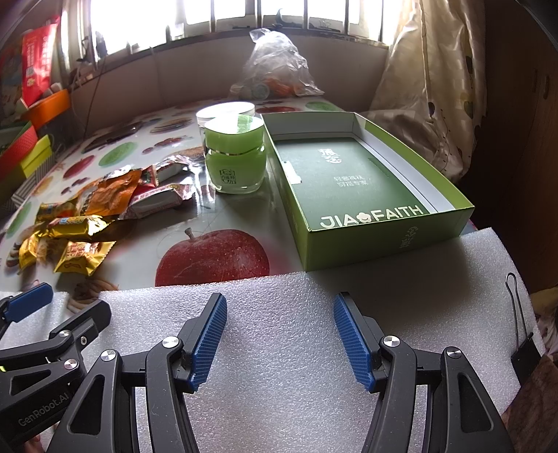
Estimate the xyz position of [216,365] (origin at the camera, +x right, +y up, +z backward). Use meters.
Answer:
(-0.032, -0.071, -0.097)

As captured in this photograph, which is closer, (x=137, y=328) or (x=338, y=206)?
(x=137, y=328)

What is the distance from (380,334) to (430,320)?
0.220 ft

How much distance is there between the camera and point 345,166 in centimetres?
24.0

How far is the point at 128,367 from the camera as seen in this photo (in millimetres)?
56

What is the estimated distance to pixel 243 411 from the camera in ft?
0.262

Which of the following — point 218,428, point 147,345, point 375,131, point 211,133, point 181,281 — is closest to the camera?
point 218,428

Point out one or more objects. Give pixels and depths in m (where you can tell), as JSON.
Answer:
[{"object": "open green box", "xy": [356, 181], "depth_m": 0.218}, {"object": "green glass jar", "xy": [236, 155]}, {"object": "binder clip", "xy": [524, 353]}, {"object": "foam", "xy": [280, 356], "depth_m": 0.101}]

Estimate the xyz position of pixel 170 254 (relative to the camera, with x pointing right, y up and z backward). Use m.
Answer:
(-0.084, -0.020, -0.159)

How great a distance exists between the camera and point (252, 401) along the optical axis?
3.30 inches

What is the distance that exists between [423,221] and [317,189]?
105 millimetres

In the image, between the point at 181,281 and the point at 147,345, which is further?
the point at 181,281

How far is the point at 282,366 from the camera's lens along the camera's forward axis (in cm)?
9.7

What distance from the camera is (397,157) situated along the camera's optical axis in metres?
0.231

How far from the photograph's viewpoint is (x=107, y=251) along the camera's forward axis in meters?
0.146

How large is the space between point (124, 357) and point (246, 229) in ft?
0.426

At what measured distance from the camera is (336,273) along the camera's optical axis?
0.456 feet

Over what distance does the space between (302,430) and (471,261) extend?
181 millimetres
